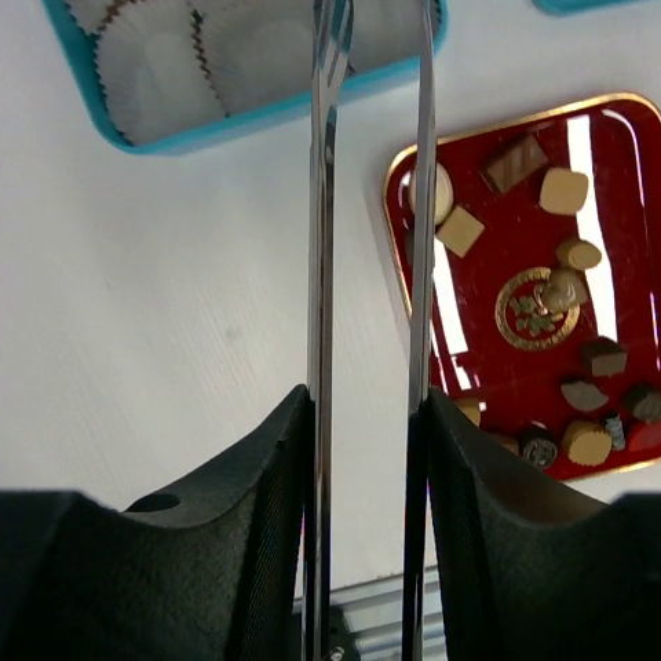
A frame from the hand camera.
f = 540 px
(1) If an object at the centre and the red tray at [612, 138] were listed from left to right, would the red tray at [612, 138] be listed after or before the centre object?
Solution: after
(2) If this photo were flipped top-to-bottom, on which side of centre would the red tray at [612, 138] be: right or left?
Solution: right
